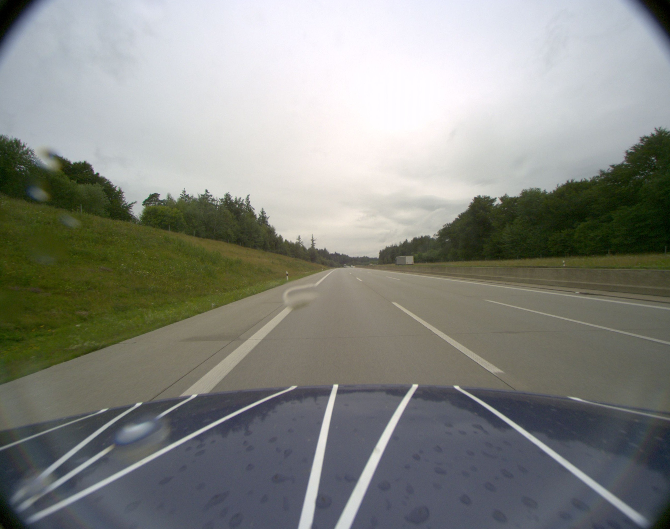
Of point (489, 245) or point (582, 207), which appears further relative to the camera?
point (489, 245)

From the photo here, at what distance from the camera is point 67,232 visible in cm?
1485

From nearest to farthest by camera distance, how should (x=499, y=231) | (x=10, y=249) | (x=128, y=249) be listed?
(x=10, y=249)
(x=128, y=249)
(x=499, y=231)

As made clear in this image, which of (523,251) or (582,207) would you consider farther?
(523,251)

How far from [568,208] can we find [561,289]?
55937 mm

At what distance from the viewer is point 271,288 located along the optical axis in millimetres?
16727

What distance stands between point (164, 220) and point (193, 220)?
31.5ft

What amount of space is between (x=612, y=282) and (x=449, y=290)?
246 inches

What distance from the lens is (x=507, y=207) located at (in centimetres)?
6601

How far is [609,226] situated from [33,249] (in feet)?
225

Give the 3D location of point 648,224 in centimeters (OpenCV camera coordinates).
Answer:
(4523, -623, 3411)

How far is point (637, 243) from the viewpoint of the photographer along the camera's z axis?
120ft

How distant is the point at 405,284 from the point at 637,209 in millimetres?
43470

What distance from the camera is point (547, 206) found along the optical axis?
53033 millimetres

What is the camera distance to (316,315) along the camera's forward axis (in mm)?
7840

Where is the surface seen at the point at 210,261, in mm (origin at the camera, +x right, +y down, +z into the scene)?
(-12866, -598, 24016)

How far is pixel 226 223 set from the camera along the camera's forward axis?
61707 millimetres

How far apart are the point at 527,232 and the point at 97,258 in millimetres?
74052

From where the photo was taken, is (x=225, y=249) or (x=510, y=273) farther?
(x=225, y=249)

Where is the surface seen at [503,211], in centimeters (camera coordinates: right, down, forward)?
(4687, -1569, 6599)

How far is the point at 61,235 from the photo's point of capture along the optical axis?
579 inches

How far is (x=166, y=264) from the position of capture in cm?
1798

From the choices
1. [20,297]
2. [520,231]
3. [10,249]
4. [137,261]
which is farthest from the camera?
[520,231]
